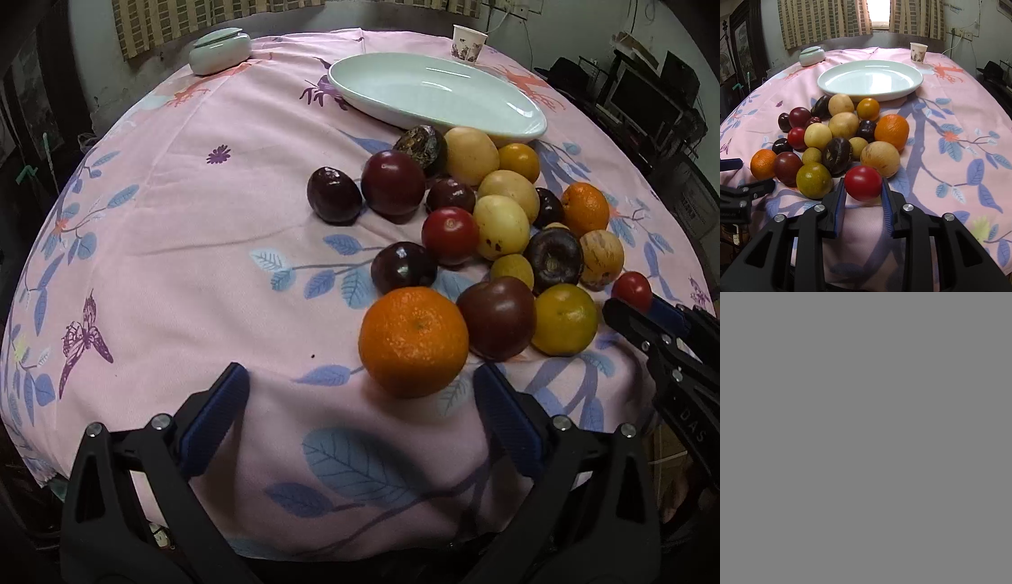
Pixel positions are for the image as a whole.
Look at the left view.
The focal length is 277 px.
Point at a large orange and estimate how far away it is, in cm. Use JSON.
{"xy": [415, 342], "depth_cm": 9.5}
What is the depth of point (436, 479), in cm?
8.4
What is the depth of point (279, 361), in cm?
12.1
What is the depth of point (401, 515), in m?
0.08
